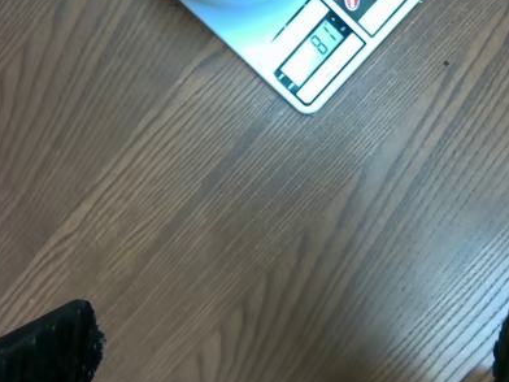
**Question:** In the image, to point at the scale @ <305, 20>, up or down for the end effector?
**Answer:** Up

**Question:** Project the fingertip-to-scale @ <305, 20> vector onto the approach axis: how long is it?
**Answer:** Approximately 27.5 centimetres

